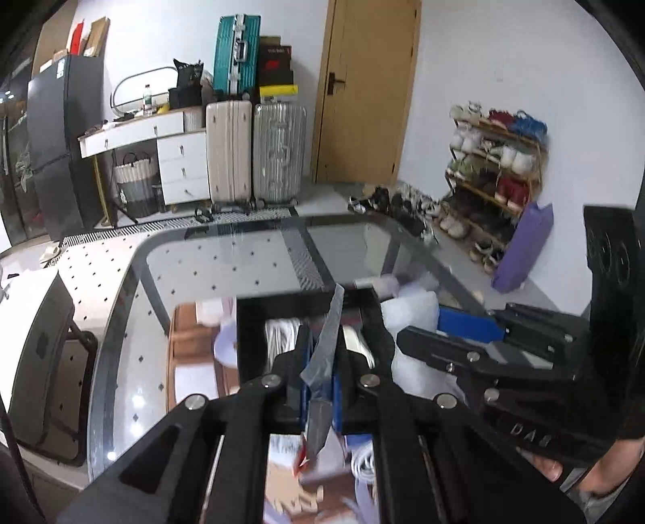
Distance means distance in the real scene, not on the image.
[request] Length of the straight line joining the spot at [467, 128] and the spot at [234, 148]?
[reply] approx 153.0 centimeters
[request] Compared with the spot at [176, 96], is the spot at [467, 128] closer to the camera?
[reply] No.
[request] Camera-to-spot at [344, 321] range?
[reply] About 33.7 centimeters from the camera.
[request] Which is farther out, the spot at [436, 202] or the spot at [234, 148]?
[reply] The spot at [436, 202] lies farther out.
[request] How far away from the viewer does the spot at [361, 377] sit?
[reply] The camera is 7.9 centimeters from the spot at [361, 377].
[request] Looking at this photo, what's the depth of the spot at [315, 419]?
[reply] Maybe 8.5 centimeters.
